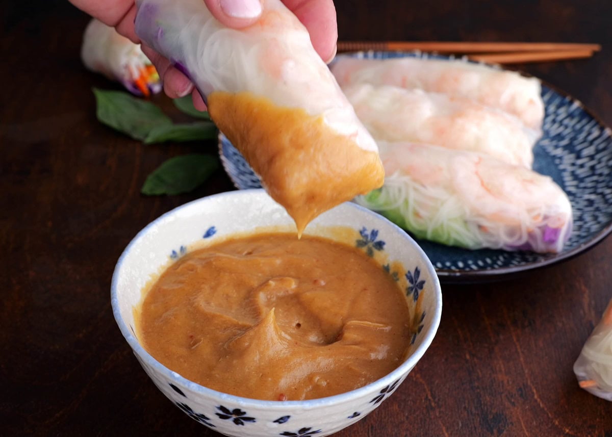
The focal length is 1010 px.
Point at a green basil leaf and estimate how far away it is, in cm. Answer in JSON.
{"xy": [180, 174], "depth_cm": 49.9}
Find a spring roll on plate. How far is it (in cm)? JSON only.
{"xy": [469, 199], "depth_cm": 47.8}
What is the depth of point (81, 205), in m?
0.484
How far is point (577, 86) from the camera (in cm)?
62.1
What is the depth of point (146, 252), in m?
0.377
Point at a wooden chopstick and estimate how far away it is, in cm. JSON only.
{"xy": [464, 46], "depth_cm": 64.7}
